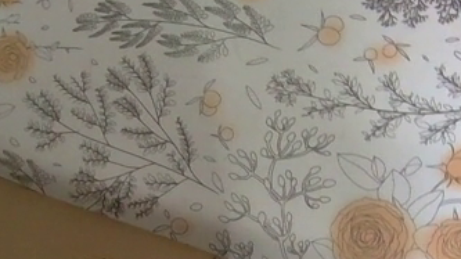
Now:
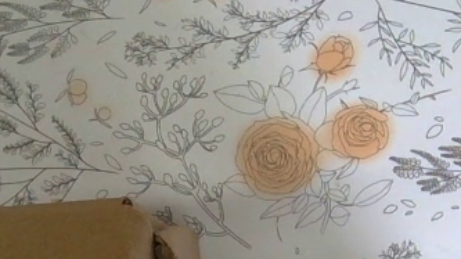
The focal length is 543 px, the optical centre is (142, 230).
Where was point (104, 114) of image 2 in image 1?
[226, 134]
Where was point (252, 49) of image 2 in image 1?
[391, 127]
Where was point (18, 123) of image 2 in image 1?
[144, 111]
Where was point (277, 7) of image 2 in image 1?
[432, 96]
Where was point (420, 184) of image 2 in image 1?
out of view
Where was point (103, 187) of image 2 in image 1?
[199, 201]
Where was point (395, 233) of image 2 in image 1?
out of view
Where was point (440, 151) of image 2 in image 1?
out of view
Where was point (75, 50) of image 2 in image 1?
[222, 62]
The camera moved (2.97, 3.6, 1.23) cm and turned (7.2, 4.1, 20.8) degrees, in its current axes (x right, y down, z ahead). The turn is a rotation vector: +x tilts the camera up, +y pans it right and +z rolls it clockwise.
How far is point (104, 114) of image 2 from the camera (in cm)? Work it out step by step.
Match in image 1: (226, 134)
Lens distortion: small
Without the rotation = (226, 134) rotated by (-7.2, -4.1, -20.8) degrees = (160, 186)
Disparity in y = 186 - 114 = 72 px
Pixels from centre = 186 - 230 = -44 px
Depth = (focal length * move down - pixels from centre * move ahead) / disparity = (543 * 3.6 - (-44) * 1.23) / 72 = (1954.8 - (-54.12)) / 72 = 2008.92 / 72 = 27.9 cm
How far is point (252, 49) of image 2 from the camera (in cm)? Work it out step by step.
Match in image 1: (391, 127)
Lens distortion: small
Without the rotation = (391, 127) rotated by (-7.2, -4.1, -20.8) degrees = (303, 126)
Disparity in y = 126 - 49 = 77 px
Pixels from centre = 126 - 230 = -104 px
Depth = (focal length * move down - pixels from centre * move ahead) / disparity = (543 * 3.6 - (-104) * 1.23) / 77 = (1954.8 - (-127.92)) / 77 = 2082.72 / 77 = 27.0 cm
